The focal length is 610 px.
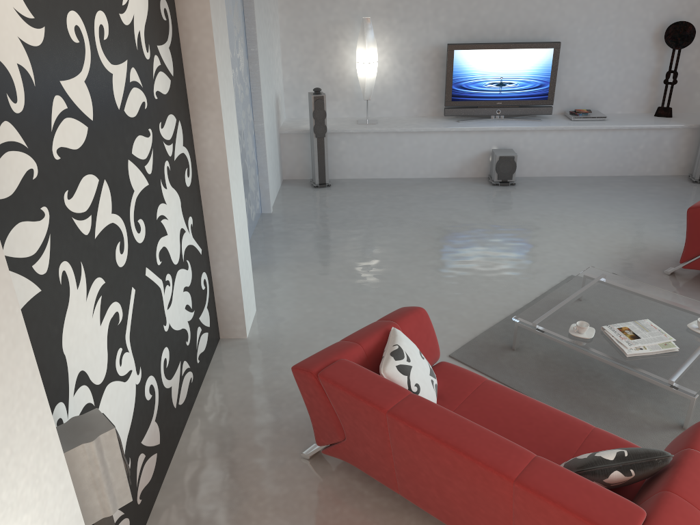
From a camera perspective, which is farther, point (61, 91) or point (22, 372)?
point (61, 91)

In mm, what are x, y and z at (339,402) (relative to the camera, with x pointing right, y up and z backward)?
(-49, -645, -2797)

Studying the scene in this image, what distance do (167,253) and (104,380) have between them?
0.95 metres

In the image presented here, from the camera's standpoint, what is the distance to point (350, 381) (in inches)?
109

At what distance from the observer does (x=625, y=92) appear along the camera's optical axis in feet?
25.5

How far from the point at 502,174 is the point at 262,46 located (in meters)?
3.16

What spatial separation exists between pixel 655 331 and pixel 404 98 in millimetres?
4949

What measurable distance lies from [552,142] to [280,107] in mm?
3391

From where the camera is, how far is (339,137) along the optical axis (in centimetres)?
752

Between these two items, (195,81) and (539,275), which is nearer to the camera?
(195,81)

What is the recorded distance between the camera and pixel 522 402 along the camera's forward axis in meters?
3.13

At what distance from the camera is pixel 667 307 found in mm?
4150

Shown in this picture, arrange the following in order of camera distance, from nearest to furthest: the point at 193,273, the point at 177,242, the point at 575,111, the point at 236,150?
the point at 177,242
the point at 193,273
the point at 236,150
the point at 575,111

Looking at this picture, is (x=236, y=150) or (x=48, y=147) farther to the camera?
(x=236, y=150)

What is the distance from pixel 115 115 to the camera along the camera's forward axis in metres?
2.64

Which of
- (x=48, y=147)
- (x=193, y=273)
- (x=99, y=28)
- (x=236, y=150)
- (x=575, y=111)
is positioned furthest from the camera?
(x=575, y=111)

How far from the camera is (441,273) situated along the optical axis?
5.31 metres

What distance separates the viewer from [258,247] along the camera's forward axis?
588cm

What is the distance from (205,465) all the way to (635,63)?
7.12 meters

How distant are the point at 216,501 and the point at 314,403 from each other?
74 centimetres

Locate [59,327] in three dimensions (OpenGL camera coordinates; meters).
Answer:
(-1.03, -0.23, -2.15)

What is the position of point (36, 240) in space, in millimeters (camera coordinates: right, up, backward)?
(-1037, 74, -2006)

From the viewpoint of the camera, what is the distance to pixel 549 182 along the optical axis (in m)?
7.47
